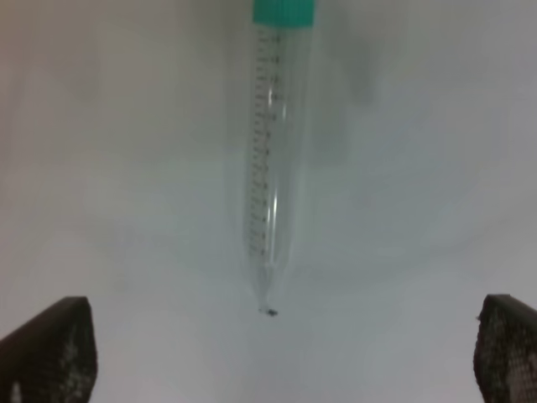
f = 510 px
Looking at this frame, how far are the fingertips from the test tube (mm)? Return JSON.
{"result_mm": 92}
